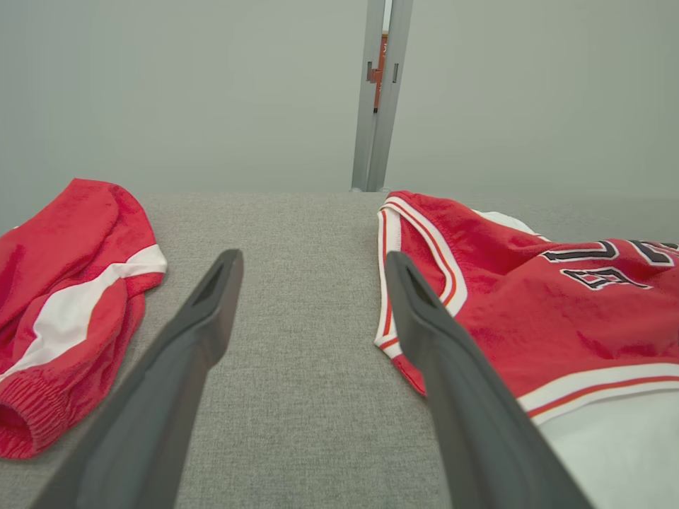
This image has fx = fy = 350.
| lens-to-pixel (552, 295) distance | 25.8 cm |
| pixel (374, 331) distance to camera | 25.0 cm |
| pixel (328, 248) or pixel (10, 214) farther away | Pixel (10, 214) |
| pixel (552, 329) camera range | 24.8 cm |
